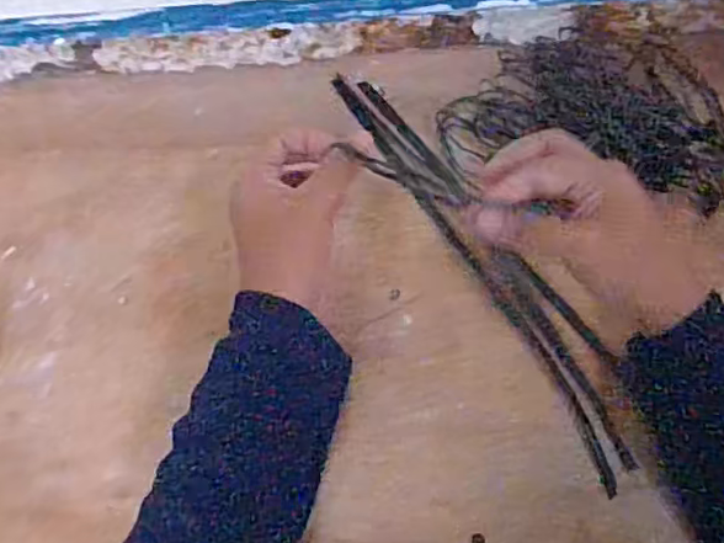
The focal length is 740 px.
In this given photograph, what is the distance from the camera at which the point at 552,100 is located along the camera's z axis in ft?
1.668

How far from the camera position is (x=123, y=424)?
46.0 cm

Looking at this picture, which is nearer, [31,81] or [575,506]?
[575,506]

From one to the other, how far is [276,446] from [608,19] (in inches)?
15.03

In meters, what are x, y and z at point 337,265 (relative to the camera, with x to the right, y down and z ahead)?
(-0.015, -0.004, 0.481)

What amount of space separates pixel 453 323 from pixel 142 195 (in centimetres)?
23.0

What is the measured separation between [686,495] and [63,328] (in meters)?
0.384

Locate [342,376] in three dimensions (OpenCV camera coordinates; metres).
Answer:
(-0.010, 0.060, 0.432)

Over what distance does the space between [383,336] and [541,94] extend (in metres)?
0.207

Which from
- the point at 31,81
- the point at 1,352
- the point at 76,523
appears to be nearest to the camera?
the point at 76,523

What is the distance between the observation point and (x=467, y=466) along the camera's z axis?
0.423 metres

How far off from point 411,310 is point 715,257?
0.199m

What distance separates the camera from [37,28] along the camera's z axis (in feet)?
1.745

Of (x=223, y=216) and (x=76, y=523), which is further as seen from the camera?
(x=223, y=216)

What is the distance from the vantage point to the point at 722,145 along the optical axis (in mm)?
472

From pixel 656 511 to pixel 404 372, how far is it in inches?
6.39

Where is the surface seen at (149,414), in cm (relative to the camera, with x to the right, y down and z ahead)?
(-12.6, 8.5, 46.2)

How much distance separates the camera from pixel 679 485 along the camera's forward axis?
390mm

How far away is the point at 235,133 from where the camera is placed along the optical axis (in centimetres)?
53.8

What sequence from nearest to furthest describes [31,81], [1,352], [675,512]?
1. [675,512]
2. [1,352]
3. [31,81]

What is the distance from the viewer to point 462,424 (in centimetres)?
43.3

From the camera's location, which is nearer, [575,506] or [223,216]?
[575,506]

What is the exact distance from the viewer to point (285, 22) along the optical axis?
0.515m
